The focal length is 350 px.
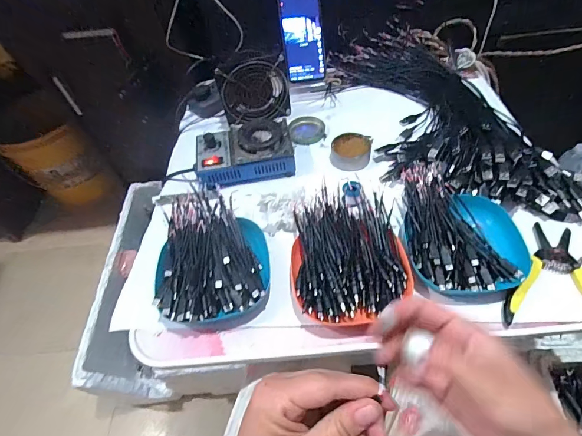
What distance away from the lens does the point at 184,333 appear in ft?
1.365

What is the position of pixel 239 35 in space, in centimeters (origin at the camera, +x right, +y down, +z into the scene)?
(-9.5, -34.4, 66.2)

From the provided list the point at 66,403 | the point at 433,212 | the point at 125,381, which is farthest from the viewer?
the point at 66,403

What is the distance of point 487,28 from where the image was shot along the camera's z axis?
25.87 inches

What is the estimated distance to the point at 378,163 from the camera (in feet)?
1.819

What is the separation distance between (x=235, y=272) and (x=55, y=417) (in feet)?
2.656

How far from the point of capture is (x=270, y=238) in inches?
19.16

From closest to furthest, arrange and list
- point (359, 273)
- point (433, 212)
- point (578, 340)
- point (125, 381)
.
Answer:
1. point (359, 273)
2. point (433, 212)
3. point (578, 340)
4. point (125, 381)

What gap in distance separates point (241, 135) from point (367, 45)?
1.167 feet

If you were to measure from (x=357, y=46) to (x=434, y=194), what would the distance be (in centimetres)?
40.4

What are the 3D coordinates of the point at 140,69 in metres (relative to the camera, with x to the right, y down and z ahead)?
(-0.300, -0.298, 0.719)

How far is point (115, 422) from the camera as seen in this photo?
0.826 metres

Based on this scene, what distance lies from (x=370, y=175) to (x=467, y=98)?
22.2cm

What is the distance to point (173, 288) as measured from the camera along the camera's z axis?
40.8 cm

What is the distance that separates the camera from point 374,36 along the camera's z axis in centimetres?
69.1

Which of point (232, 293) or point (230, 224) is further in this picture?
point (230, 224)

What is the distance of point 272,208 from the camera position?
493mm

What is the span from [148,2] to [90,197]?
86.0 centimetres

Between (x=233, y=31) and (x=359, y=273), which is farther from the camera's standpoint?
(x=233, y=31)

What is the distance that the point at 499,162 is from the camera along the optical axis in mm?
452

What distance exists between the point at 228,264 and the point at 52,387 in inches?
29.79

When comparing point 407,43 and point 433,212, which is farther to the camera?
point 407,43

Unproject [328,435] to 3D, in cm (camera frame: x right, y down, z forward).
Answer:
(2.4, 13.6, 21.7)
